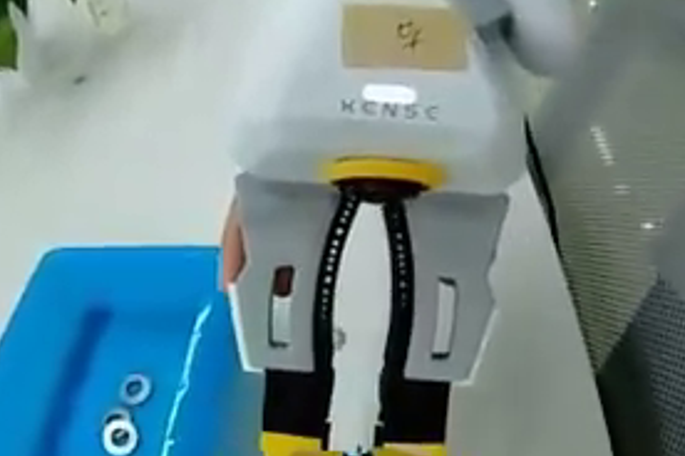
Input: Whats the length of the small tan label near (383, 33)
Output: 2.6 cm
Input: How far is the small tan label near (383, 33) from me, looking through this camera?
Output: 10.3 cm
